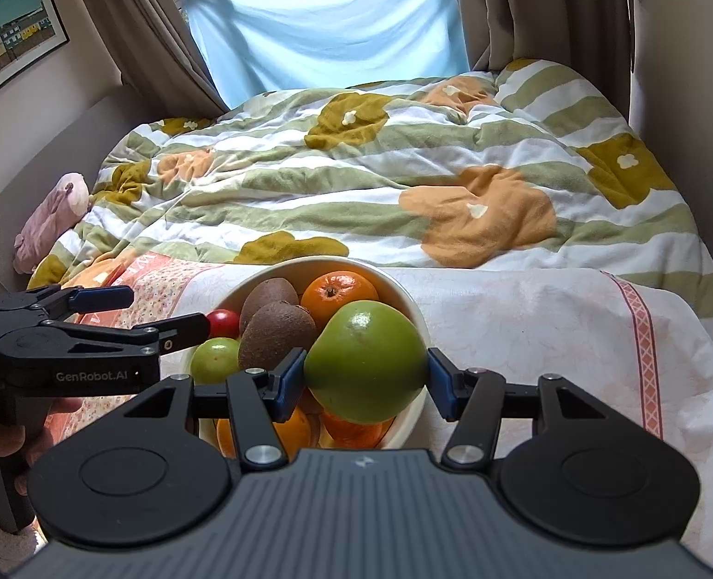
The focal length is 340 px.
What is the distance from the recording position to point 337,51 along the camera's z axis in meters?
1.17

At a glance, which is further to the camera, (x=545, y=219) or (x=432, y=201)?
(x=432, y=201)

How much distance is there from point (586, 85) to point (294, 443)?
3.259ft

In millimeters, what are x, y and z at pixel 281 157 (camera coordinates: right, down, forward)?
(-208, -361, 884)

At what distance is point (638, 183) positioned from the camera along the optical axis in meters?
0.47

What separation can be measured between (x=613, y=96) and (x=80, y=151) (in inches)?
82.01

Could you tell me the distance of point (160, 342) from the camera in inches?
6.10

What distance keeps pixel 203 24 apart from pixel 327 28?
2.032 feet

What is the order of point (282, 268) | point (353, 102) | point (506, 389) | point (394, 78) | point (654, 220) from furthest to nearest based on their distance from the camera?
point (394, 78) → point (353, 102) → point (654, 220) → point (282, 268) → point (506, 389)

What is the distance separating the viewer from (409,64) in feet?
3.78

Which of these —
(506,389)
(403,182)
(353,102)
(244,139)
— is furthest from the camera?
(244,139)

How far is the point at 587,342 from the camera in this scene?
0.21 metres

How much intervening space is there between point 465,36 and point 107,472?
129.5 centimetres

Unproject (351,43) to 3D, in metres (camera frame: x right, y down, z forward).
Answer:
(-0.023, -0.997, 1.135)

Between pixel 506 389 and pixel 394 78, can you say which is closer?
pixel 506 389

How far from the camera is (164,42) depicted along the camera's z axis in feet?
3.39

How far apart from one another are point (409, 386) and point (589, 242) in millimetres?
511

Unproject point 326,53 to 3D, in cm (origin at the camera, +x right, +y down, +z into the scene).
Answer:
(-13.2, -98.3, 118.6)

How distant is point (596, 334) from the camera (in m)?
0.21

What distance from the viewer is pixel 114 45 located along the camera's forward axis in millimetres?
1013

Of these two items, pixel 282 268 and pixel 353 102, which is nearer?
pixel 282 268

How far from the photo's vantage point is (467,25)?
83.7 centimetres

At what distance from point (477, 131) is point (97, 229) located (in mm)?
1122
